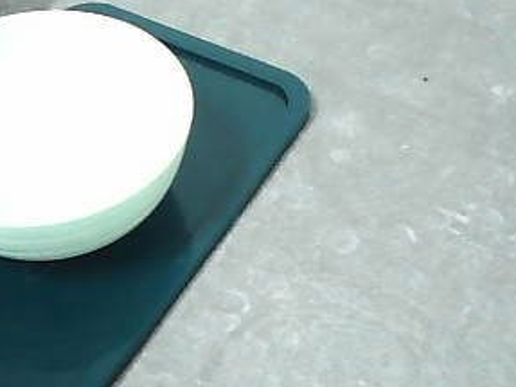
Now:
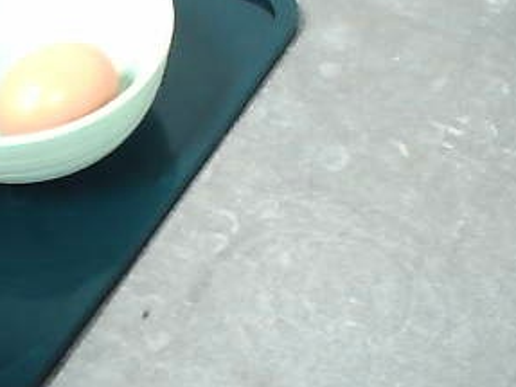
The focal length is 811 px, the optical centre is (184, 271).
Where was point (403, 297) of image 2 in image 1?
[411, 382]
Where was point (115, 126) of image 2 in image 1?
[134, 209]
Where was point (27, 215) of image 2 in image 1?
[45, 291]
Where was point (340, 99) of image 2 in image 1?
[350, 184]
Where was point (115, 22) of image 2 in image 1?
[135, 108]
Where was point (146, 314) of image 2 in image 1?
out of view
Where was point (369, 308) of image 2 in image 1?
out of view
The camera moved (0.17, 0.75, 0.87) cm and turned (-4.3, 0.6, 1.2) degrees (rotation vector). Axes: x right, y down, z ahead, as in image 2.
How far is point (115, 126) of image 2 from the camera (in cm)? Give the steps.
In image 1: (134, 209)
Lens distortion: small
Corrected for the turn = (134, 209) rotated by (4.3, -0.6, -1.2) degrees = (123, 148)
Shift in y = 148 − 126 = 22 px
Pixels from centre = 148 − 271 = -123 px
Depth = (focal length × move down − pixels from centre × move ahead) ÷ shift = (811 × 0.75 − (-123) × 0.87) ÷ 22 = (608.25 − (-107.01)) ÷ 22 = 715.26 ÷ 22 = 32.5 cm
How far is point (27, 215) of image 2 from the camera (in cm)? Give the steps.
In image 1: (45, 291)
Lens distortion: small
Corrected for the turn = (45, 291) rotated by (4.3, -0.6, -1.2) degrees = (36, 233)
Shift in y = 233 − 215 = 18 px
Pixels from centre = 233 − 271 = -38 px
Depth = (focal length × move down − pixels from centre × move ahead) ÷ shift = (811 × 0.75 − (-38) × 0.87) ÷ 18 = (608.25 − (-33.06)) ÷ 18 = 641.31 ÷ 18 = 35.6 cm
